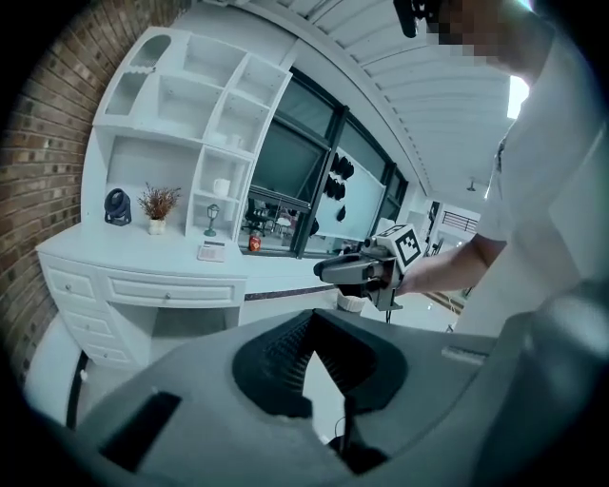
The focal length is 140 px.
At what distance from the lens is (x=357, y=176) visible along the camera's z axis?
2183 mm

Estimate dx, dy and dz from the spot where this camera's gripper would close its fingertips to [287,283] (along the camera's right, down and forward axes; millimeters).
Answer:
(-235, 444, 1543)

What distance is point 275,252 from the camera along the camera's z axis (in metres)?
1.802

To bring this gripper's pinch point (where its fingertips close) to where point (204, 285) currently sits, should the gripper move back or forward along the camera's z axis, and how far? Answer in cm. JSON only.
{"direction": "forward", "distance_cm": 36.1}

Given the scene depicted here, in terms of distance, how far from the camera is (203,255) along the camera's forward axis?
1.797 ft

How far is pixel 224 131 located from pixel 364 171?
2217 mm

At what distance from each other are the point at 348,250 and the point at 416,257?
2.691 m

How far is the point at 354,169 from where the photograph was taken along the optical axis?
210.1 cm

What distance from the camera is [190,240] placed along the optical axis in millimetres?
646

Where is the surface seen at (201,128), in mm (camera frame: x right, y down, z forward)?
(-691, -742, 662)

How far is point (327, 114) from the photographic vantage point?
1.563 meters

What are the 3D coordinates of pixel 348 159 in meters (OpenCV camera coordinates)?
(0.635, -1.264, 1.962)

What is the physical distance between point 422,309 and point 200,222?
3.813 metres

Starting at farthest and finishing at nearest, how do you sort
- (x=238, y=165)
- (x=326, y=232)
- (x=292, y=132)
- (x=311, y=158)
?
(x=326, y=232), (x=311, y=158), (x=292, y=132), (x=238, y=165)

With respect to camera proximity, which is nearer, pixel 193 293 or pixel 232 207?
pixel 193 293

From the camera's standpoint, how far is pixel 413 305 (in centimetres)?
241.1

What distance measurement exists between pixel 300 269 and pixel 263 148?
4.763 feet

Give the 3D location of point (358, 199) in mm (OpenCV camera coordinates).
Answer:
(899, -754, 2381)

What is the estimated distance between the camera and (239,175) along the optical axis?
3.192 ft

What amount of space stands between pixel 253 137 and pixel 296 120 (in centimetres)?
84.3

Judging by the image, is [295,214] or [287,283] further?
[295,214]

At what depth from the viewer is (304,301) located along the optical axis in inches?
68.44

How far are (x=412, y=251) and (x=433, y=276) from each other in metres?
0.082

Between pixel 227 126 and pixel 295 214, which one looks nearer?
pixel 227 126

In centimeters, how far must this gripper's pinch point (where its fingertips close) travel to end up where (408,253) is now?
21.3

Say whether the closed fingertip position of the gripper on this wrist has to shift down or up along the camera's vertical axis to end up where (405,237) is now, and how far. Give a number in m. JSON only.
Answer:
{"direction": "up", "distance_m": 0.062}

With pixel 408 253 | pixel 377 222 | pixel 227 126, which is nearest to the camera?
pixel 408 253
